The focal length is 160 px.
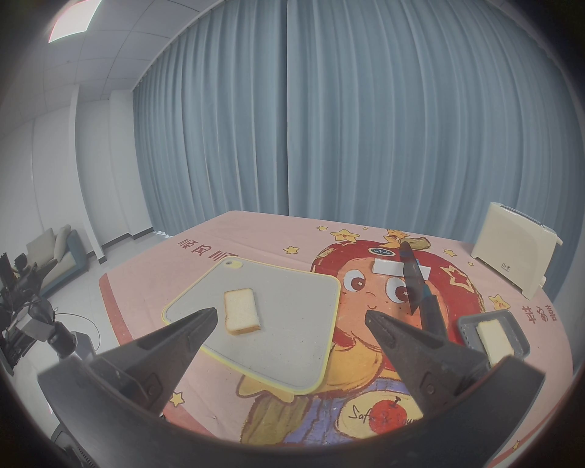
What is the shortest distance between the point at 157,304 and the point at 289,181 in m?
0.961

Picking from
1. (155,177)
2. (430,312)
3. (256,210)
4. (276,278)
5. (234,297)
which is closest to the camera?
(430,312)

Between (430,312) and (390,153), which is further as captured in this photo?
(390,153)

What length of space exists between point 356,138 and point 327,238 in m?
0.711

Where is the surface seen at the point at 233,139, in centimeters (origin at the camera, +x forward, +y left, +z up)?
(109.2, 46.4, 74.7)

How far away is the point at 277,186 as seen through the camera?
3.551ft

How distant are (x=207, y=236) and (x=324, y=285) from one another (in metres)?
0.393

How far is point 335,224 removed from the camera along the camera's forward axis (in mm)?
523

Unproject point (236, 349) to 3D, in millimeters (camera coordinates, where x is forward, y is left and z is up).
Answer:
(161, 68, -142)

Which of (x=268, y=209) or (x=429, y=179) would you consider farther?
(x=268, y=209)

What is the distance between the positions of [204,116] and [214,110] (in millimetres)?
139

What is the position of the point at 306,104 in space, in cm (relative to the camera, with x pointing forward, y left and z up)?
(83.1, -9.3, 82.0)

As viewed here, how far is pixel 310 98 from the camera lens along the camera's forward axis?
80.4 centimetres

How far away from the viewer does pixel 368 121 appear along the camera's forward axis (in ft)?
2.389

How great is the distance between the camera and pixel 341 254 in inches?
14.00

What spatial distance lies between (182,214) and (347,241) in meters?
2.069

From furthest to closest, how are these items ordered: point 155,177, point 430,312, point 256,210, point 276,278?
point 155,177 > point 256,210 > point 276,278 > point 430,312

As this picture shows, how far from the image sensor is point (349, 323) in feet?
0.638

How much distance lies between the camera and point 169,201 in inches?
71.63

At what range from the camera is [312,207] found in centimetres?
107.1

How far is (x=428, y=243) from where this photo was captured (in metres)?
0.374

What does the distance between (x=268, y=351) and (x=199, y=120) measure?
178.0cm

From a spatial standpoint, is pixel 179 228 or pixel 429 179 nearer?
pixel 429 179
